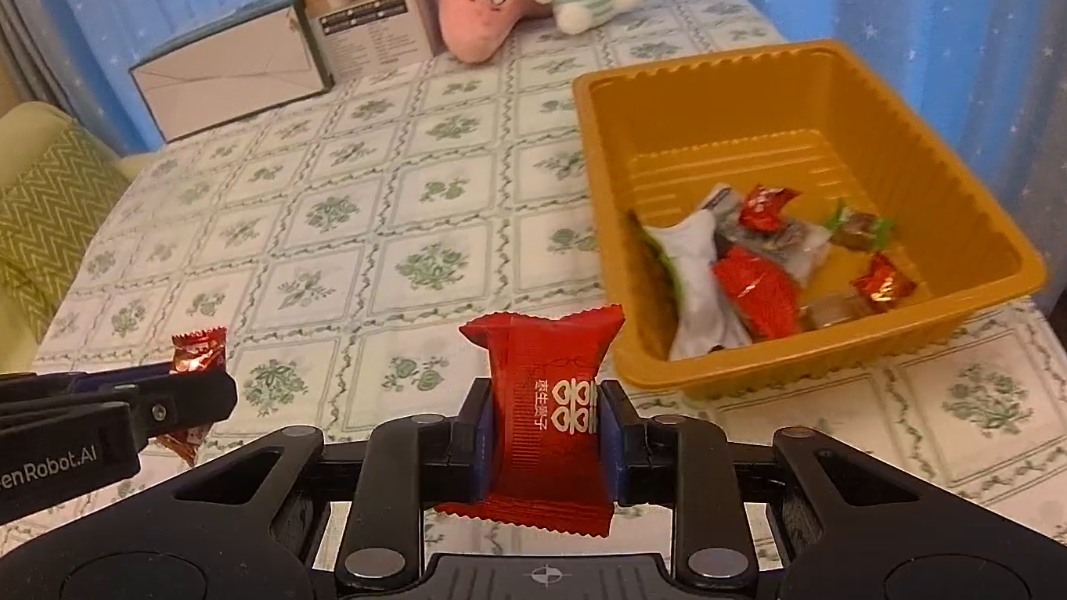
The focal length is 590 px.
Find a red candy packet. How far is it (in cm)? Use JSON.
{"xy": [201, 350], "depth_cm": 18.4}
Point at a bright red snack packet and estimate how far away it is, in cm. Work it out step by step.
Location: (545, 364)
Edges: (523, 524), (544, 318)
Size in the image = √((544 − 523)² + (524 − 318)²) = 207 px
Real size ≈ 5.0 cm
Distance = focal length × real size / size in the image = 590 × 5.0 / 207 = 14.3 cm
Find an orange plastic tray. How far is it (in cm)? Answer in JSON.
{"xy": [805, 116], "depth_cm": 41.8}
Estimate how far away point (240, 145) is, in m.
0.62
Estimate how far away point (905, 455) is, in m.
0.23
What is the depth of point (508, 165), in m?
0.46
